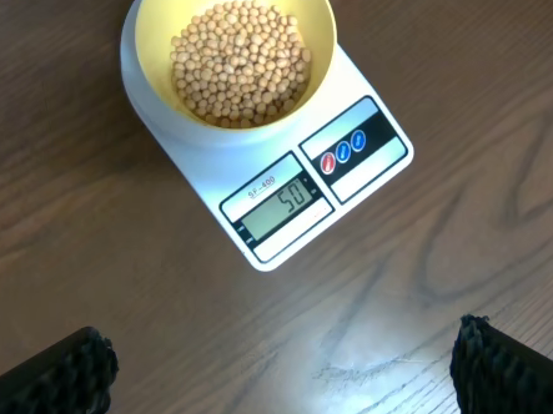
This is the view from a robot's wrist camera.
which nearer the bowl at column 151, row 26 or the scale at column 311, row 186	The bowl
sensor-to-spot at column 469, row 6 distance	340 mm
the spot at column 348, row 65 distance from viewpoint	305 mm
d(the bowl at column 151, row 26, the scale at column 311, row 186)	148 mm
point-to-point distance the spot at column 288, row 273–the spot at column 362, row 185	87 mm
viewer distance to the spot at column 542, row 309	316 mm
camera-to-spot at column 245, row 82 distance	269 mm
